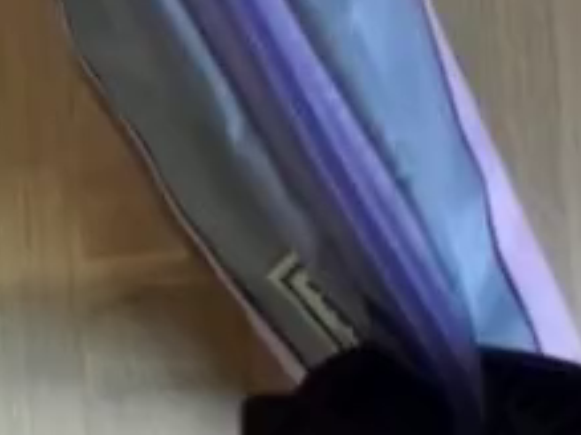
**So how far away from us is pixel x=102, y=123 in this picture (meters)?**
0.274 m

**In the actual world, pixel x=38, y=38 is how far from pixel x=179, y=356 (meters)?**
0.099 m

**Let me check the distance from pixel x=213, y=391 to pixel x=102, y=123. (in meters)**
0.082 m

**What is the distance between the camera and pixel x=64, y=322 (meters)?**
0.266 m

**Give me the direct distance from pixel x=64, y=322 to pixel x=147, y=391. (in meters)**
0.030 m

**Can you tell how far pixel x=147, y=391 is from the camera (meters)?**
0.265 m

